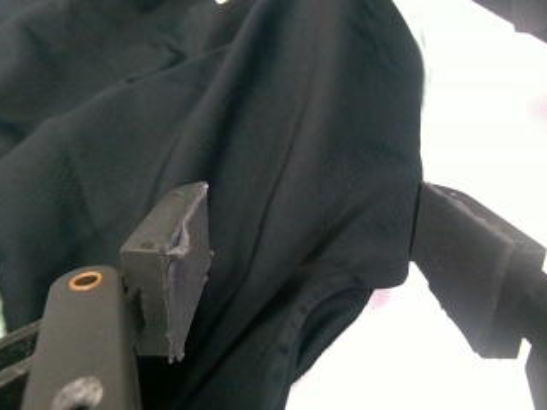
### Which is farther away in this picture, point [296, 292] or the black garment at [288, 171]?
The black garment at [288, 171]

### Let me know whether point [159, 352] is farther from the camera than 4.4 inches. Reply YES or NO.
NO

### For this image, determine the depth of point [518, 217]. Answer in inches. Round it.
Approximately 9 inches

